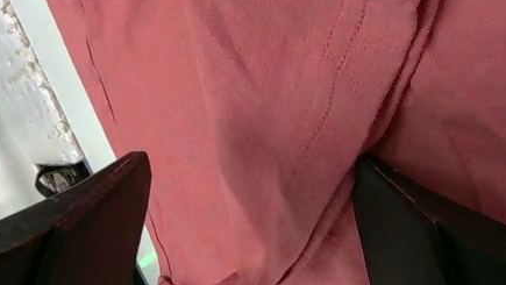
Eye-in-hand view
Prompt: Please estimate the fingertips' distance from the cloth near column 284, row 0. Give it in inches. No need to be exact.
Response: 2 in

